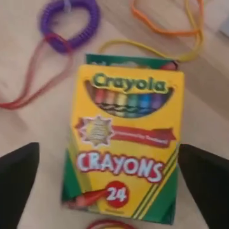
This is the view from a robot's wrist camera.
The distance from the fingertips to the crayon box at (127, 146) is 2.4 centimetres.
